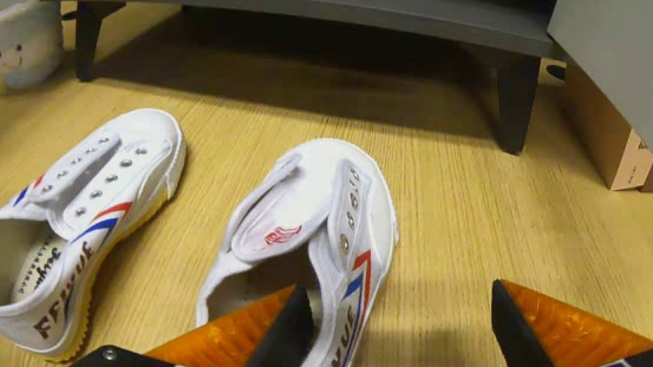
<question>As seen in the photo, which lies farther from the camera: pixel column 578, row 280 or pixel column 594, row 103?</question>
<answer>pixel column 594, row 103</answer>
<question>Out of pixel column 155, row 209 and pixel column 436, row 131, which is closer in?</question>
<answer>pixel column 155, row 209</answer>
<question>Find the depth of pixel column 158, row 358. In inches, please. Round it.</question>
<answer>4 inches</answer>
